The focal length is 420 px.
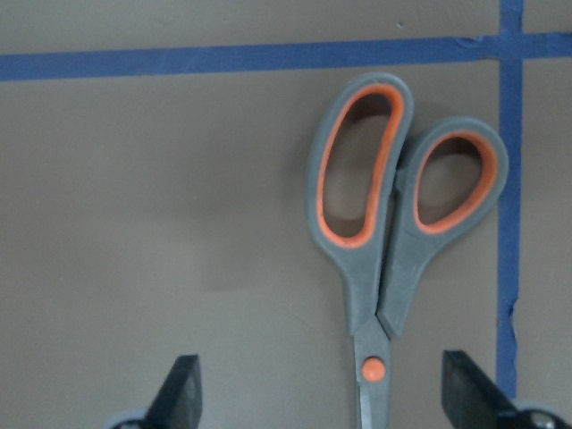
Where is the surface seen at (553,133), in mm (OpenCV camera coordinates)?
(112, -35, 174)

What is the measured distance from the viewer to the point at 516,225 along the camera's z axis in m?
0.179

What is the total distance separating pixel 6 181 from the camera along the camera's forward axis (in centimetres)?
16.8

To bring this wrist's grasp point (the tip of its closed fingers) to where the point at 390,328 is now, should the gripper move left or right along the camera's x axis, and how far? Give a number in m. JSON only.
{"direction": "right", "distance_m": 0.031}

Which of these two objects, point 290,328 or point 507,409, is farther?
point 290,328

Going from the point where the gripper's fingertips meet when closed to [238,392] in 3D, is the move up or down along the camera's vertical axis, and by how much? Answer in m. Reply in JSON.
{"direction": "down", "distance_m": 0.021}

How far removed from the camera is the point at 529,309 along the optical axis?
184 millimetres

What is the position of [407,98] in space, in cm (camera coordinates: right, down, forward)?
(4.6, -4.5, 15.9)

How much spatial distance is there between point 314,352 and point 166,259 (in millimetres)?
76

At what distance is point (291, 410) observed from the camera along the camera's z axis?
0.612 ft

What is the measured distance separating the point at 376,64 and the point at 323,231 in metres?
0.071

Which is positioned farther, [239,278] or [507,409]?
[239,278]

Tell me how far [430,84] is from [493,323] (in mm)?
108

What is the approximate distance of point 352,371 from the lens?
0.607 feet

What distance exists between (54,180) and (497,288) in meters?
0.193

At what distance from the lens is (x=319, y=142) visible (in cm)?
16.6

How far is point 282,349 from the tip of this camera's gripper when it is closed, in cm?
2.6

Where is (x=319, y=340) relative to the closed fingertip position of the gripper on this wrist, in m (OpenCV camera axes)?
(0.002, -0.003, 0.022)

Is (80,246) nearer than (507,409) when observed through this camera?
No

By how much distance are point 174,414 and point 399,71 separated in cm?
14.7

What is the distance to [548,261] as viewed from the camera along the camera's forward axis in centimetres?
18.1

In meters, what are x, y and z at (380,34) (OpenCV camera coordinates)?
(0.037, -0.073, 0.166)

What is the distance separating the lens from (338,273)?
17.9 cm

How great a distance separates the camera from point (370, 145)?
172 millimetres

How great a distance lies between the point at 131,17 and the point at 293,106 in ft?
0.235
